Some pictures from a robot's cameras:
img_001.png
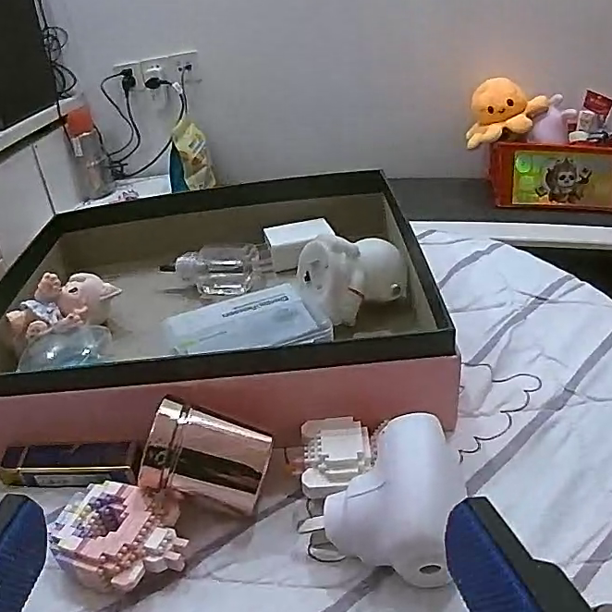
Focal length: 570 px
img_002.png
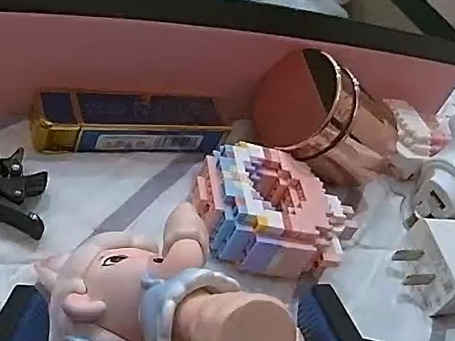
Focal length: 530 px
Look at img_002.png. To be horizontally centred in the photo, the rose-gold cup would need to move left.
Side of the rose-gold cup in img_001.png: left.
